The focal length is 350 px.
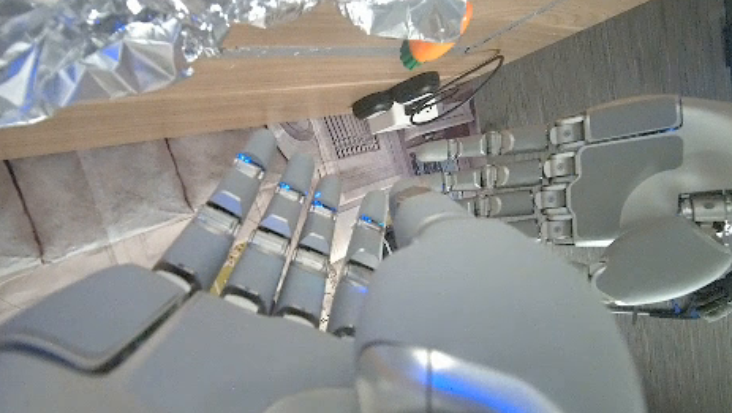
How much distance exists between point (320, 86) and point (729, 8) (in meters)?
1.793

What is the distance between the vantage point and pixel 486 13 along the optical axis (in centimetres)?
39.9

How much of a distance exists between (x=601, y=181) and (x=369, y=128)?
539mm

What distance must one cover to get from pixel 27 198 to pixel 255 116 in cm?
30.1

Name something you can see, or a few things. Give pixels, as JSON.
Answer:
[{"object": "carrot", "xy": [435, 46]}]

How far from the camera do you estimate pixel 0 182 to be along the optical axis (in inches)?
14.15

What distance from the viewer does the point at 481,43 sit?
0.514 meters

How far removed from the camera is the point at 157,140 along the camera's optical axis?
0.474m

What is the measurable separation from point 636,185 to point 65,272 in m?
0.563

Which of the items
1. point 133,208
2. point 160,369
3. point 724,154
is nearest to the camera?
point 160,369

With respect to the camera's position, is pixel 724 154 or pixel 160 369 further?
pixel 724 154

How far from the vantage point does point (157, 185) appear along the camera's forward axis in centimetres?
46.3

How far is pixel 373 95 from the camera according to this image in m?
0.605

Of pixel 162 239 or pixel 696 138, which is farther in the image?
pixel 162 239

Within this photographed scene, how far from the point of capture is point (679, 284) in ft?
0.714

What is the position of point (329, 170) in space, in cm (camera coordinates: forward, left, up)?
(65.6, 7.1, 6.1)

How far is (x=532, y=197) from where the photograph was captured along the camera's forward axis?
0.916ft

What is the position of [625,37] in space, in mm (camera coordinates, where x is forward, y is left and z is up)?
(1694, -1062, 643)
